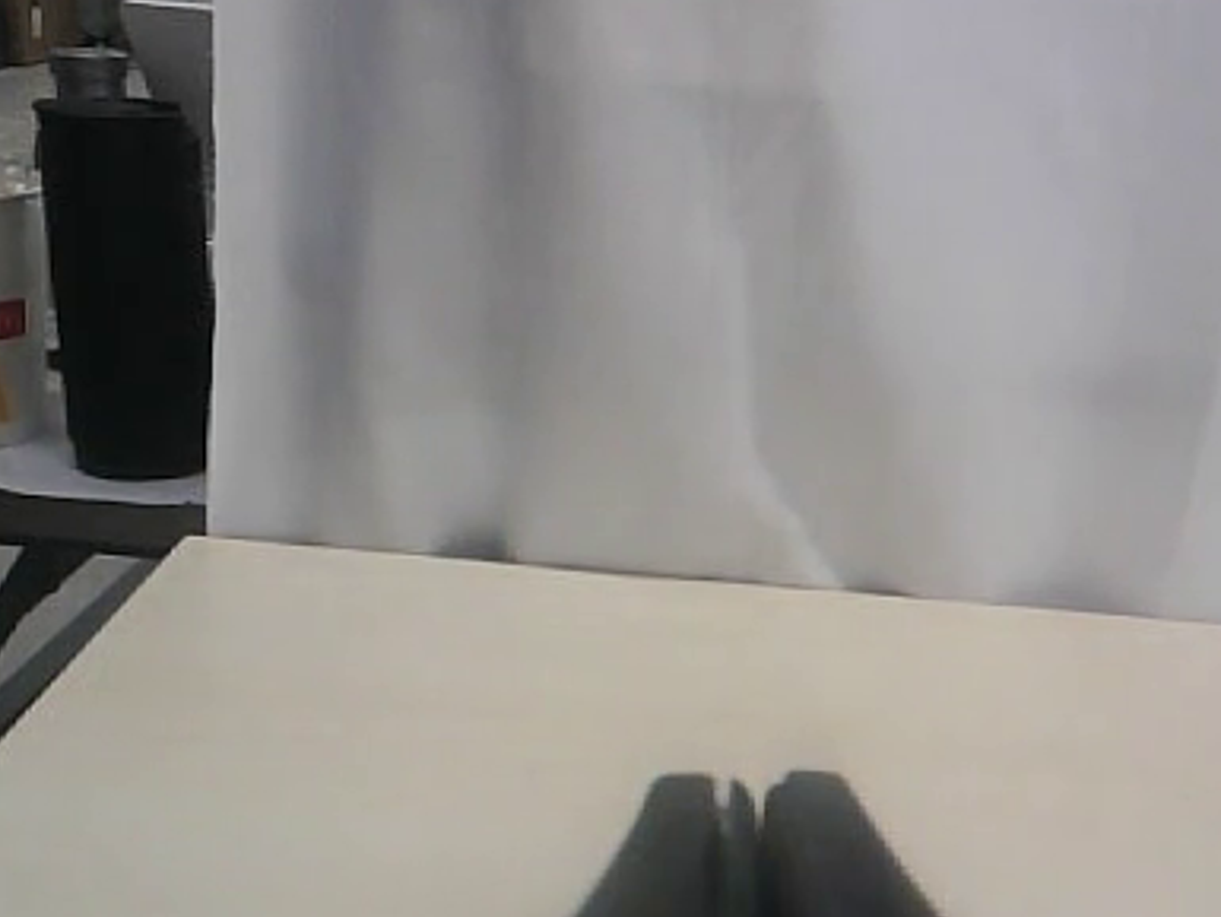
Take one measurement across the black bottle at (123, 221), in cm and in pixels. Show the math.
Actual size ≈ 22.1 cm
Endpoints: (112, 49), (140, 480)
Size in the image = √((140 − 112)² + (480 − 49)²) = 432 px
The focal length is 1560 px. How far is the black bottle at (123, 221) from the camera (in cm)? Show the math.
Distance from the camera = focal length × actual size / size in the image = 1560 × 22.1 / 432 = 79.8 cm
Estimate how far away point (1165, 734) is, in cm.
61.4
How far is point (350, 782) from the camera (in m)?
0.534
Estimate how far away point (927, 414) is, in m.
0.678
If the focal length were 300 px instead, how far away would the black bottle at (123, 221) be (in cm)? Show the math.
Distance from the camera = focal length × actual size / size in the image = 300 × 22.1 / 432 = 15.3 cm
